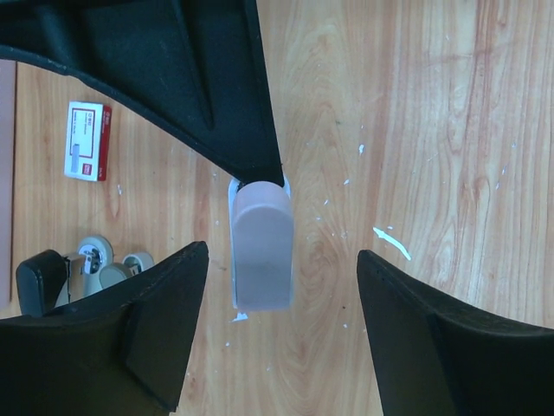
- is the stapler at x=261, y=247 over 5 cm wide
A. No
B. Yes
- A
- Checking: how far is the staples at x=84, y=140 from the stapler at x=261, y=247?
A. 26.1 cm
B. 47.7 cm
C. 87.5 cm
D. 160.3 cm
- A
